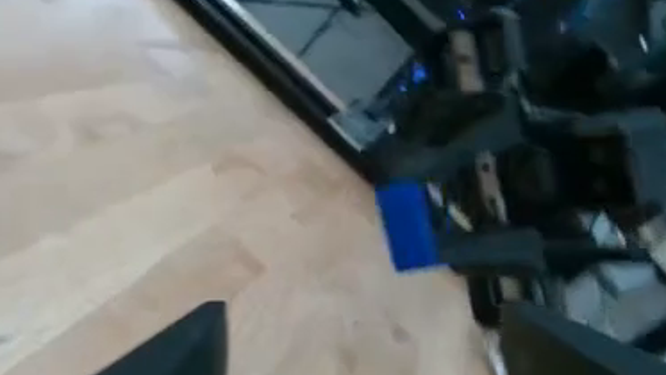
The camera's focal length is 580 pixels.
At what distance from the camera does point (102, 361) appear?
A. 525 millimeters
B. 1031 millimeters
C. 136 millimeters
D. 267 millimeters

D. 267 millimeters

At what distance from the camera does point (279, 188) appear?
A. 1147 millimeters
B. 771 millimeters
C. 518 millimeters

C. 518 millimeters

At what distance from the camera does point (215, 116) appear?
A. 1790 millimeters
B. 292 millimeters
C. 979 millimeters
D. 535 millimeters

D. 535 millimeters

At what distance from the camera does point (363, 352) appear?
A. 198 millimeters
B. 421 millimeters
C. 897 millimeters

B. 421 millimeters

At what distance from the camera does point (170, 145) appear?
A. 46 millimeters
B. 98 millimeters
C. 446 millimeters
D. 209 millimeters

C. 446 millimeters

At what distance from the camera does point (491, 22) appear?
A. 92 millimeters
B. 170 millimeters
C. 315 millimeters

C. 315 millimeters

